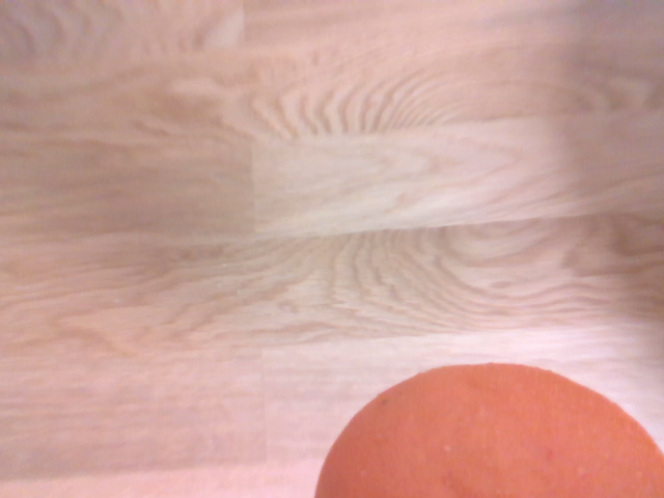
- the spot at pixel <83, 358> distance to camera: 0.305 meters
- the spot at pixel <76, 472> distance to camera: 0.295 meters
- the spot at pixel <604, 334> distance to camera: 0.299 meters
